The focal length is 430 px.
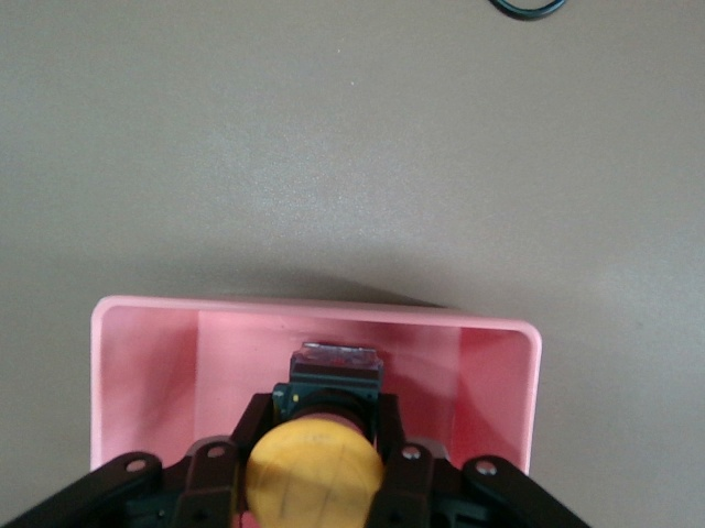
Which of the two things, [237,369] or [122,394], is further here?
[237,369]

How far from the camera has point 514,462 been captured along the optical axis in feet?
0.48

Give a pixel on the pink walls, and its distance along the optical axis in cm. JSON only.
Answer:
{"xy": [331, 310], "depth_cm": 14.5}

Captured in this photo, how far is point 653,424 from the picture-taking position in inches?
8.22

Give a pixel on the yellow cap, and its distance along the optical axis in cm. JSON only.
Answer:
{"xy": [315, 468], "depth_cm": 11.4}

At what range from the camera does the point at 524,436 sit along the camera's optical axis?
14.2 centimetres

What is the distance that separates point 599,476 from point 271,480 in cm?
18.1

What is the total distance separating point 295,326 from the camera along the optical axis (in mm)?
204

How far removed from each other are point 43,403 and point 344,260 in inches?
6.54

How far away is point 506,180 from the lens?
0.662 ft

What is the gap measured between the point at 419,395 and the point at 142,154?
17.6 centimetres

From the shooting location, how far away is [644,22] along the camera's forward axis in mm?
197

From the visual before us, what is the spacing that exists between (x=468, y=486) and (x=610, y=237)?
152 mm

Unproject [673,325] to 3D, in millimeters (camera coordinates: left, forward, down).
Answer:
(-155, 206, 29)

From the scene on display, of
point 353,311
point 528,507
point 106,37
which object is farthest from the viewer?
point 106,37

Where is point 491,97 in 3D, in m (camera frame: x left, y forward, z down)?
(-0.064, 0.199, -0.079)

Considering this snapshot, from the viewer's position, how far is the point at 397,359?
0.20 metres

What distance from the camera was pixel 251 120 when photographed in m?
0.20
